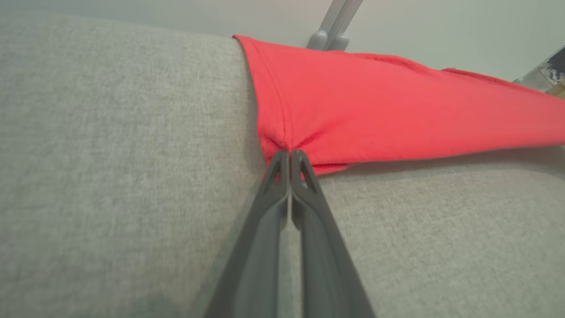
Q1. Compute the norm of the vector from the point at column 54, row 77 to the red garment @ column 385, row 117. Use a full sentence.
A1. Measured point to point, the point at column 54, row 77 and the red garment @ column 385, row 117 are 0.177 m apart.

Q2. Depth-wise, the point at column 110, row 81 or the red garment @ column 385, row 117: which comes first? Use a full sentence.
A2. Of the point at column 110, row 81 and the red garment @ column 385, row 117, nearest the camera position is the point at column 110, row 81.

Q3. The point at column 446, row 180 or the point at column 264, row 110, which one's closer? Use a full sentence.
A3. Between the point at column 264, row 110 and the point at column 446, row 180, the one that comes first in depth is the point at column 264, row 110.

Q4. i need the depth for the point at column 84, row 116
Use a full sentence.
A4. From the lens, the point at column 84, row 116 is about 0.105 m away.

Q5. Need depth of the point at column 407, row 32 from the camera. Use a full sentence.
A5. The point at column 407, row 32 appears at a camera distance of 0.583 m.

Q6. What's the camera's distance to the point at column 472, row 304? Use a full sentence.
A6. The point at column 472, row 304 is at a depth of 0.116 m.

Q7. the depth at the point at column 54, row 77? Use a full sentence.
A7. The camera's distance to the point at column 54, row 77 comes out to 0.112 m.

Q8. Now find how far the point at column 407, row 32 is from the point at column 110, row 81. Use a full sentence.
A8. The distance of the point at column 110, row 81 from the point at column 407, row 32 is about 0.672 m.

